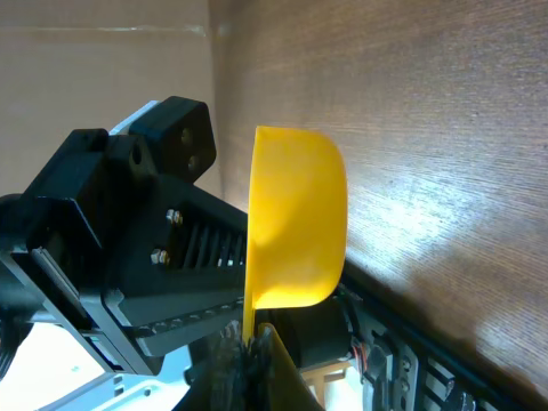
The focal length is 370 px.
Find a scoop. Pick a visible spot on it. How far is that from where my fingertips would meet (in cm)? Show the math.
Where the fingertips would meet: at (252, 340), depth ≈ 9.5 cm
Scoop: at (298, 198), depth ≈ 10.5 cm
Ahead = object depth − fingertip depth = 10.5 − 9.5 = 1.0 cm
Right of the fingertips ≈ 1.3 cm
Down from the fingertips ≈ -3.7 cm
Straight-line distance = √(ahead² + right² + down²) = √(1.0² + 1.3² + (-3.7)²) = 4.0 cm
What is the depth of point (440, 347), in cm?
27.1
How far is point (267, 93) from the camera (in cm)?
53.1
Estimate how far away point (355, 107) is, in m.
0.337
